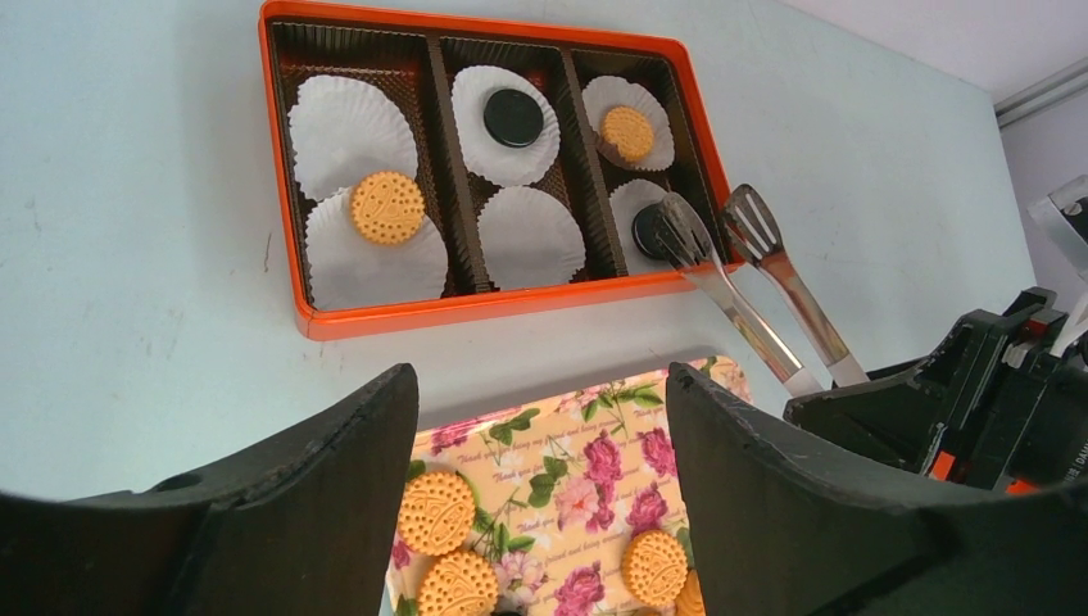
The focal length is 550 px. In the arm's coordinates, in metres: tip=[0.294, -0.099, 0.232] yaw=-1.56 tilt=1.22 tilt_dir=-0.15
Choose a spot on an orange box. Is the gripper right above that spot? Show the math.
Orange box: at (470, 304)
Spot straight below the gripper: (406, 438)
Offset right in the picture ≈ 0.024 m
Offset up in the picture ≈ 0.075 m
Picture right, in the arm's axes = (cos(yaw), sin(yaw)) = (cos(-1.56), sin(-1.56)) = (0.011, -1.000)
Picture up, in the arm's axes = (-sin(yaw), cos(yaw)) = (1.000, 0.011)
Move = offset right × picture right + offset up × picture up = 0.024 × (0.011, -1.000) + 0.075 × (1.000, 0.011) = (0.075, -0.023) m
Target = tip + move = (0.294, -0.099) + (0.075, -0.023) = (0.369, -0.122) m
Length of the move = √(0.075² + (-0.023)²) = 0.078 m
Lined up (within 0.02 m)? 0.078 ≥ 0.02, so no
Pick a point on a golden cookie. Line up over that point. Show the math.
Golden cookie: at (436, 506)
Spot straight below the gripper: (406, 438)
Offset right in the picture ≈ 0.019 m
Offset up in the picture ≈ -0.040 m
Picture right, in the arm's axes = (cos(yaw), sin(yaw)) = (cos(-1.56), sin(-1.56)) = (0.011, -1.000)
Picture up, in the arm's axes = (-sin(yaw), cos(yaw)) = (1.000, 0.011)
Move = offset right × picture right + offset up × picture up = 0.019 × (0.011, -1.000) + (-0.040) × (1.000, 0.011) = (-0.040, -0.019) m
Target = tip + move = (0.294, -0.099) + (-0.040, -0.019) = (0.254, -0.118) m
Length of the move = √((-0.040)² + (-0.019)²) = 0.044 m
Lined up before moving (within 0.02 m)? 0.044 ≥ 0.02, so no
